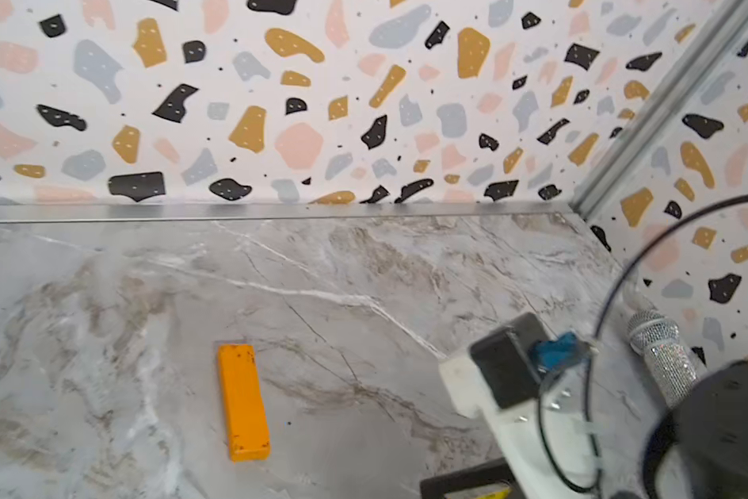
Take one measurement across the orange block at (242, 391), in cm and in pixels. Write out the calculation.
Actual size ~ 8.5 cm
Edge pixels: (237, 344), (251, 459)
Apparent size = sqrt((251 - 237)**2 + (459 - 344)**2) = 116 px
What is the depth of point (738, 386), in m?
0.19
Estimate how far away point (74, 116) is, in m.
0.47
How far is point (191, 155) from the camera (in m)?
0.54
